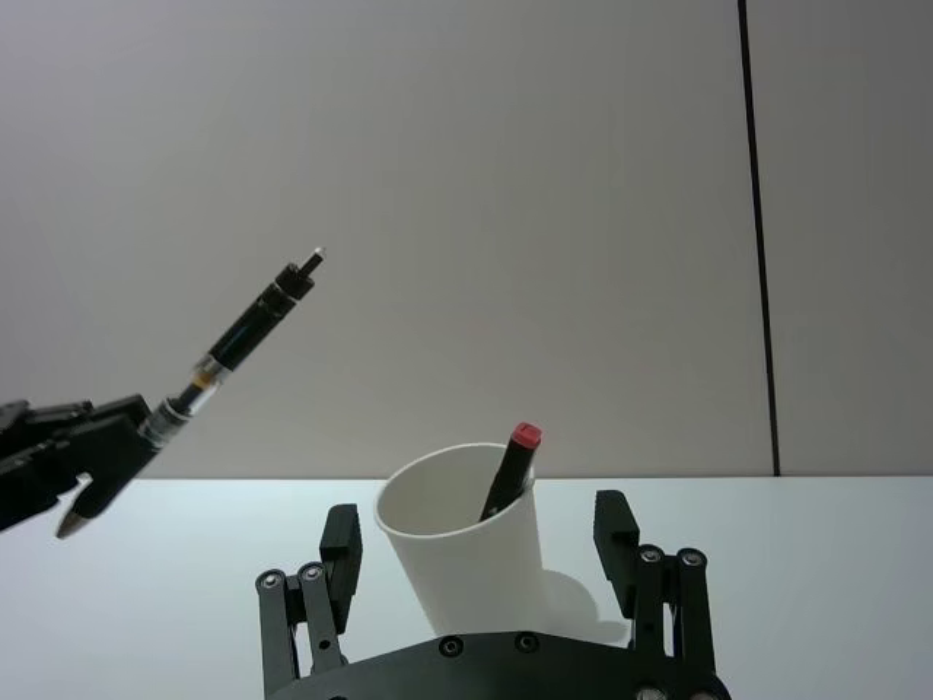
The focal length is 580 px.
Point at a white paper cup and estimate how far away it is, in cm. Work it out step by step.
Position in the image: (474, 572)
Endpoints: (395, 549), (537, 533)
Size in pixels = sqrt((537 - 395)**2 + (549 - 533)**2) = 143 px
Real size ~ 7.2 cm
Depth = focal length * real size / size in pixels = 580 * 7.2 / 143 = 29.2 cm
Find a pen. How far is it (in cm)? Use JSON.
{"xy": [510, 480], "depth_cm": 28.0}
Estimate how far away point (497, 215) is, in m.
0.426
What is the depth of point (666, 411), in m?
0.442
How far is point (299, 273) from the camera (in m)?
0.199
